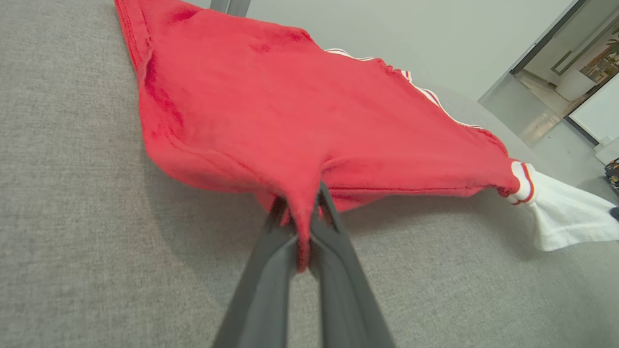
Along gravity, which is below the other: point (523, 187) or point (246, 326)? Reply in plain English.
It's point (523, 187).
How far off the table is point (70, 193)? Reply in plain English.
Its height is 0.0 inches.
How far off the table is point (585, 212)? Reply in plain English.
It's 2.1 inches up.
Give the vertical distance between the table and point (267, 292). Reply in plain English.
Its height is 3.3 inches.
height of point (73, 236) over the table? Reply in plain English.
Its height is 0.0 inches.
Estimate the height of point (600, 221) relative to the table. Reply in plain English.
It's 2.1 inches up.
